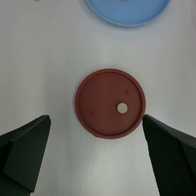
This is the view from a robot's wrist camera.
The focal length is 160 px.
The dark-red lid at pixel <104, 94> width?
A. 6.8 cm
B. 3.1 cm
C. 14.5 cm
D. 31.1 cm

C.

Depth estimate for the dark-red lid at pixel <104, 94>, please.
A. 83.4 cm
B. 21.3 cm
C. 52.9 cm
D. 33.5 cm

D.

